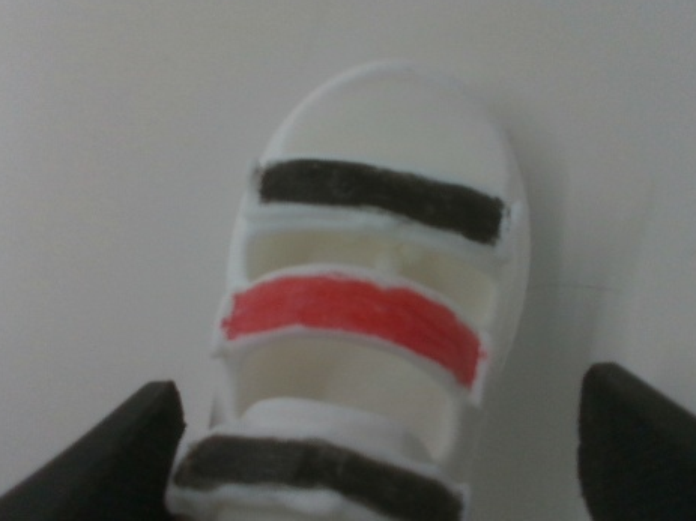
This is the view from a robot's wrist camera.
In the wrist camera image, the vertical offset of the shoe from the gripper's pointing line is 31mm up.
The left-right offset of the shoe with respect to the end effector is 3mm to the left.
